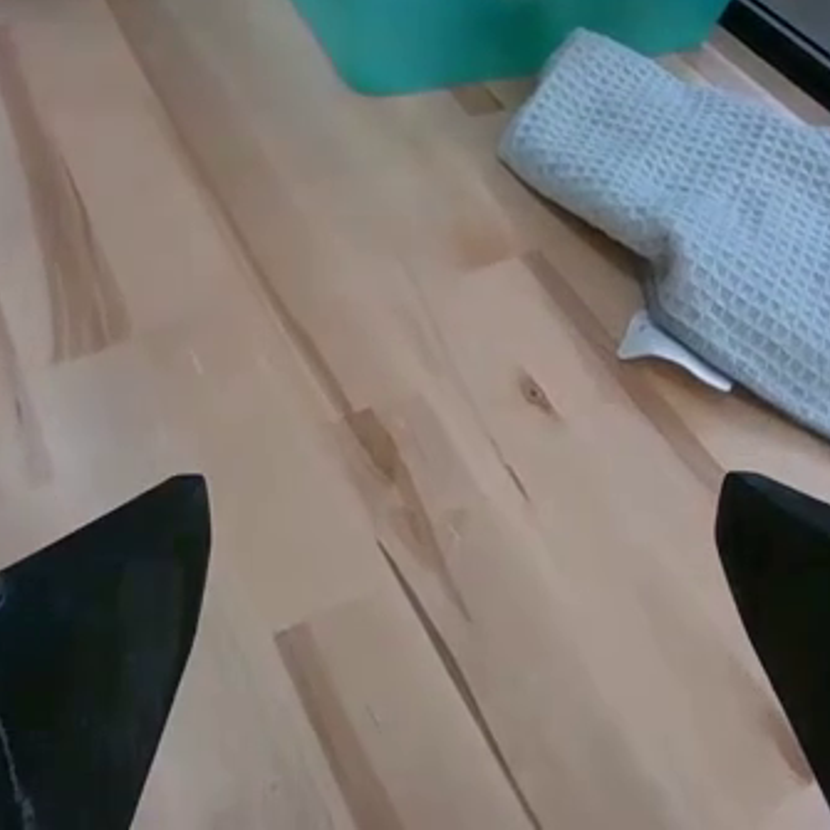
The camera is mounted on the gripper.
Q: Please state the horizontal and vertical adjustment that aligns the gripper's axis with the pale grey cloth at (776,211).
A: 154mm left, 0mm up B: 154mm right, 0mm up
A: B
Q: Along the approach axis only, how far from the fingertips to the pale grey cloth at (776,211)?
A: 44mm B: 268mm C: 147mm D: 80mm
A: B
